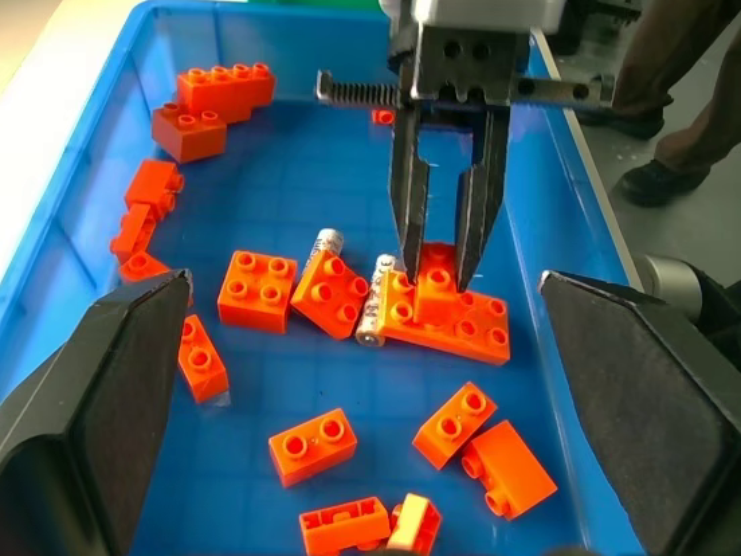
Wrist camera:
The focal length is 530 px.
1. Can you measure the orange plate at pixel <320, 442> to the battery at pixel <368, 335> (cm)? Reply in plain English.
A straight line from the orange plate at pixel <320, 442> to the battery at pixel <368, 335> would be 5.2 centimeters long.
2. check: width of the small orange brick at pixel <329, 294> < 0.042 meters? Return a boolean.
True
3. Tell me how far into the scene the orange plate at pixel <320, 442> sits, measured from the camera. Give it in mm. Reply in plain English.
From where the picture was taken, the orange plate at pixel <320, 442> is about 185 millimeters away.
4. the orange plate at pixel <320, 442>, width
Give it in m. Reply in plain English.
Width-wise, the orange plate at pixel <320, 442> comes in at 0.017 meters.
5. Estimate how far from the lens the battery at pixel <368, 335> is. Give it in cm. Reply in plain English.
Looking through the camera, the battery at pixel <368, 335> is about 21.9 centimeters away.
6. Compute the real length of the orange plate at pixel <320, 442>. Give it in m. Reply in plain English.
At full length, the orange plate at pixel <320, 442> measures close to 0.030 meters.
